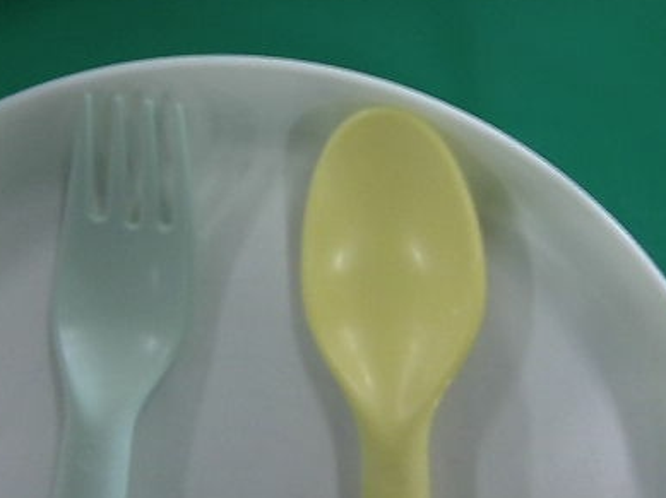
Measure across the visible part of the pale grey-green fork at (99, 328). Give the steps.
Real span ≈ 2.4 cm
Opposite edges: (53, 324), (182, 336)
Span in the image = √((182 - 53)² + (336 - 324)²) = 130 px
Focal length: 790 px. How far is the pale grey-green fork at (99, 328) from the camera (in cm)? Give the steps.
Distance from the camera = focal length × real span / span in the image = 790 × 2.4 / 130 = 14.6 cm
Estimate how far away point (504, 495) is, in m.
0.150
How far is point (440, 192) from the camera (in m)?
0.142
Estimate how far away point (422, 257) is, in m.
0.143
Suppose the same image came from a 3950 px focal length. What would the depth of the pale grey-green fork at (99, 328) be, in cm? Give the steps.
Distance from the camera = focal length × real span / span in the image = 3950 × 2.4 / 130 = 72.9 cm
